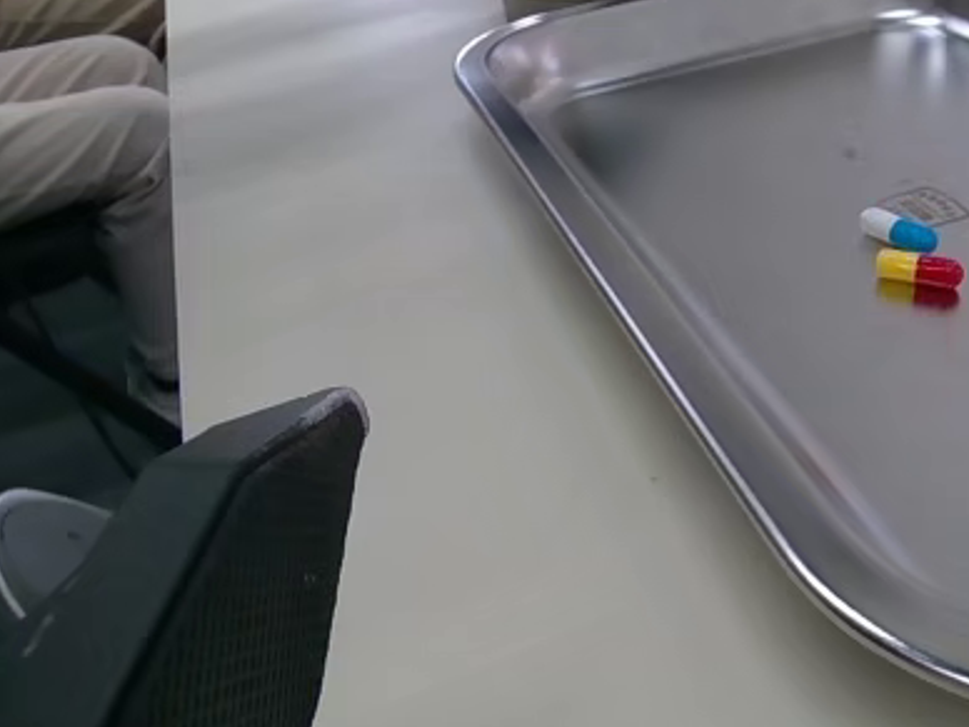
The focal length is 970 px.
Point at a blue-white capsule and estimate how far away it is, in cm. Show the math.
Position in the image: (880, 221)
Endpoints: (863, 218), (937, 246)
Size in pixels = √((937 - 863)² + (246 - 218)²) = 79 px
True size ≈ 2.1 cm
Depth = focal length × true size / size in pixels = 970 × 2.1 / 79 = 25.8 cm
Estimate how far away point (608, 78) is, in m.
0.351
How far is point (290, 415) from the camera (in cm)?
8.8
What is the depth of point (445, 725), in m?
0.147
